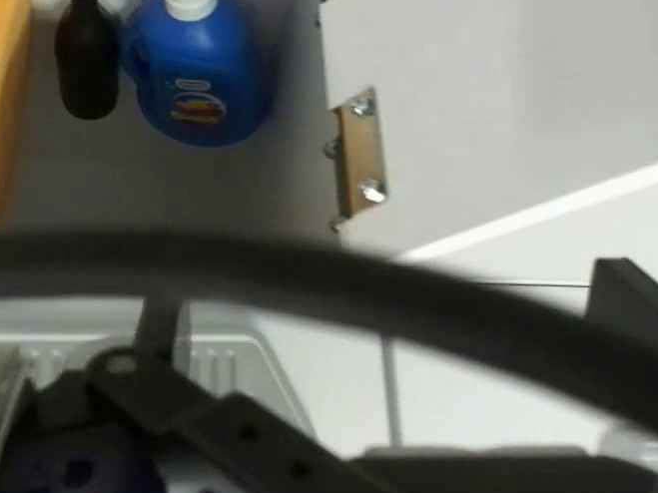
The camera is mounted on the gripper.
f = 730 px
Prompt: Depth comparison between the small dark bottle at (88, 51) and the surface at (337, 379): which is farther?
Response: the small dark bottle at (88, 51)

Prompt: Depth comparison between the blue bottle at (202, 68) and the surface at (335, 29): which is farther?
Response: the blue bottle at (202, 68)

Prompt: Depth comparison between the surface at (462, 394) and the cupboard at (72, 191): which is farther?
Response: the cupboard at (72, 191)

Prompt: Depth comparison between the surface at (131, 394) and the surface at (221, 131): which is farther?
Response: the surface at (221, 131)

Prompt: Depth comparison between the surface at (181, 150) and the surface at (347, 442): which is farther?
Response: the surface at (181, 150)

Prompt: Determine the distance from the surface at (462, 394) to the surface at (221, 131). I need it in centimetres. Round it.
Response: 22 cm

